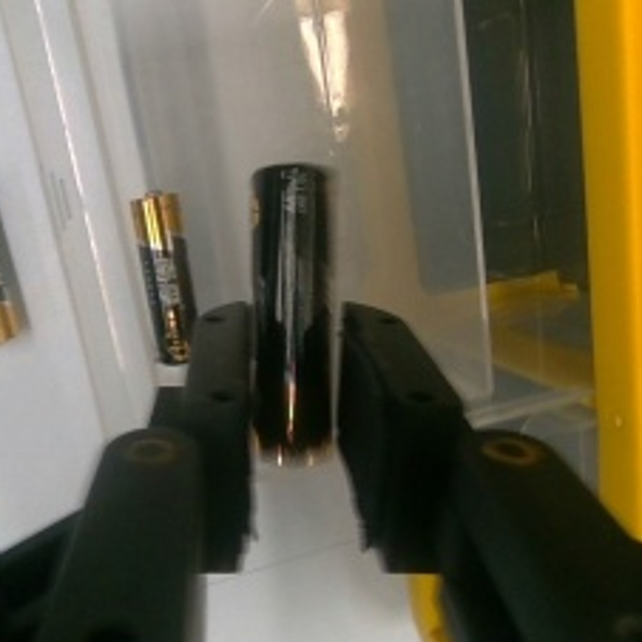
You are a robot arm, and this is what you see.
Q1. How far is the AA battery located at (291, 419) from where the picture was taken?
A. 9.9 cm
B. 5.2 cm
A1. A

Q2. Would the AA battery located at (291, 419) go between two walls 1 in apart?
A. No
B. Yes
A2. B

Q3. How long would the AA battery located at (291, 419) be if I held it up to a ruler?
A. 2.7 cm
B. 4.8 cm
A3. B

